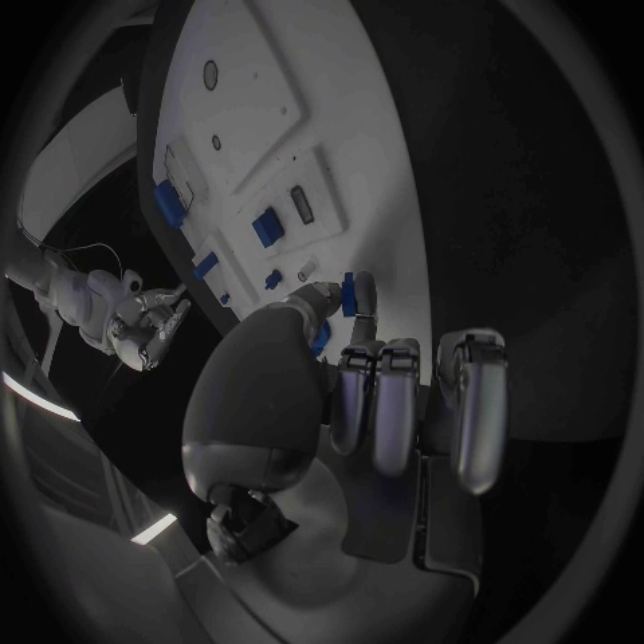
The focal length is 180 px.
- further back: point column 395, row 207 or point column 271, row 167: point column 271, row 167
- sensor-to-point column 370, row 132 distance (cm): 8
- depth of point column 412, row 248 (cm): 11
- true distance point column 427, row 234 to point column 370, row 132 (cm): 7
